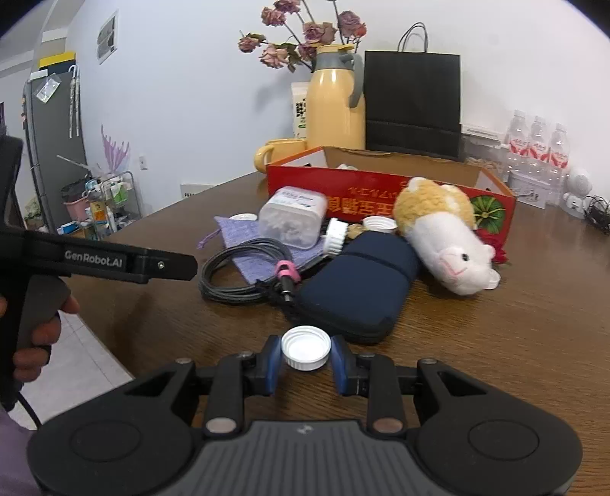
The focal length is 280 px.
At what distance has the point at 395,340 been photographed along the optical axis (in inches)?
7.48

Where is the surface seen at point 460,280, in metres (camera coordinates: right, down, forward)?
(0.118, 0.004, 0.195)

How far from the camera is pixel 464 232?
0.207m

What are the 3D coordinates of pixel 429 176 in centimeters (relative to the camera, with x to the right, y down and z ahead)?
(23.6, -18.9, 48.3)

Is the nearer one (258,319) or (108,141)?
(258,319)

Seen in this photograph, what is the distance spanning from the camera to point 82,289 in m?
0.255

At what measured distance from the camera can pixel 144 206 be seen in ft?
5.224

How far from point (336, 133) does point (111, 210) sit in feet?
5.158

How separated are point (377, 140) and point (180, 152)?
100.4 centimetres

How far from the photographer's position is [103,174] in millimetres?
1723

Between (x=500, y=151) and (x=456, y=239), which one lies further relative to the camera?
(x=500, y=151)

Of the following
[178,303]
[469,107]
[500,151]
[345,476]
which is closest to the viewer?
[345,476]

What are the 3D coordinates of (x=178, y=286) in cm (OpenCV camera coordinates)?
(-12.3, 1.1, 25.5)

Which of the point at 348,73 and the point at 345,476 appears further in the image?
the point at 348,73

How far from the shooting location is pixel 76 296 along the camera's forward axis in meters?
0.243

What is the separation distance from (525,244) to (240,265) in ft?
1.256

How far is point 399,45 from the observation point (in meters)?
0.558

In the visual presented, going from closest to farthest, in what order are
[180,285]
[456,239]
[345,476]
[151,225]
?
[345,476] < [456,239] < [180,285] < [151,225]

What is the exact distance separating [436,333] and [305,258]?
13.7 cm

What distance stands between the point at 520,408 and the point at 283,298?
6.85 inches

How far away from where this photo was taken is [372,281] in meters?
0.205

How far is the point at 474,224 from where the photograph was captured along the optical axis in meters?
0.255

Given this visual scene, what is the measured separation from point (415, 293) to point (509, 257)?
16.9 centimetres
